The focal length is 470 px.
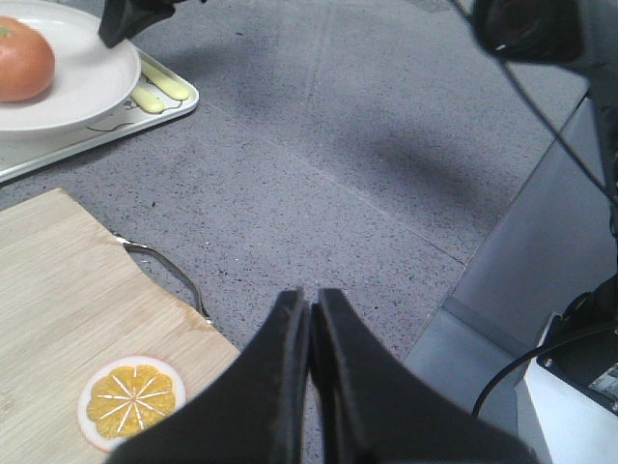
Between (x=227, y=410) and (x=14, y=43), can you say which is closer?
(x=227, y=410)

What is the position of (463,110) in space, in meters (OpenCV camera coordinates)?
(0.211, -0.137, 0.654)

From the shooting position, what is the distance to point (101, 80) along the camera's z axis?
507mm

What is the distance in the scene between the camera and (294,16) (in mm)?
784

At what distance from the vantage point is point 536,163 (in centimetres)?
58.8

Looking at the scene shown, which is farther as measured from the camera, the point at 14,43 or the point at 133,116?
the point at 133,116

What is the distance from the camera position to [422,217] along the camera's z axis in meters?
0.472

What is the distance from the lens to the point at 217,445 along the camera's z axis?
58 mm

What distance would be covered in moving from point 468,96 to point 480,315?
0.850 m

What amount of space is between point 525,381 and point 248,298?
30.0 centimetres

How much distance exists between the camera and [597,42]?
1.002ft

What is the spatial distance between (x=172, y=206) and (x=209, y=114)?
0.511ft

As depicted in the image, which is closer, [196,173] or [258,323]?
[258,323]

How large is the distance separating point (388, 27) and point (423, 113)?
28.0cm

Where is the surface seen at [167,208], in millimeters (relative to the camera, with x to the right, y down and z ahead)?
(-124, -2, 414)

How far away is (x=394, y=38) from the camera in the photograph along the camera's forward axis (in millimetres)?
800

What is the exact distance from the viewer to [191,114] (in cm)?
52.5

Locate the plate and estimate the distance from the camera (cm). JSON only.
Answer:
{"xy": [82, 82], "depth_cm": 50.7}
